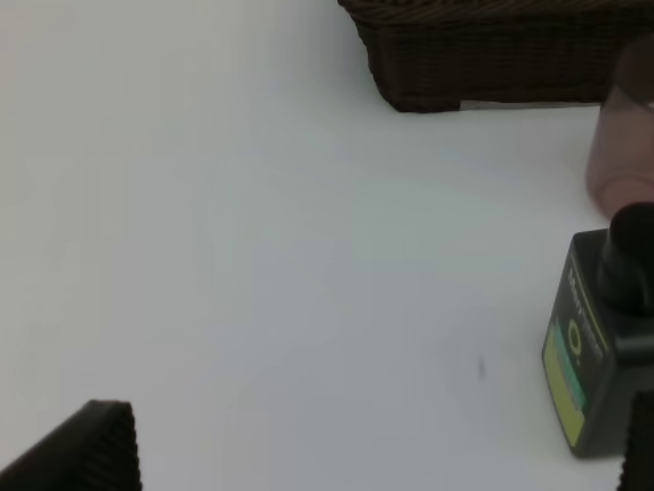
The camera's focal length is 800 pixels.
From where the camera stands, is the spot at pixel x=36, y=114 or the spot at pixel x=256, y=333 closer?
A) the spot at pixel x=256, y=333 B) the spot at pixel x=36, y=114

A

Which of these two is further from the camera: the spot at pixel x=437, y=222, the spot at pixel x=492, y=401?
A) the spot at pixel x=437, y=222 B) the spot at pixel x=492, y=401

A

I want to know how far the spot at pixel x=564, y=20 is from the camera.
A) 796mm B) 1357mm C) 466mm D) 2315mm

C

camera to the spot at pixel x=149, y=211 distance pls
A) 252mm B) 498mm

B

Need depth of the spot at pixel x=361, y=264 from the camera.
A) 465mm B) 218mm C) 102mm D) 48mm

A

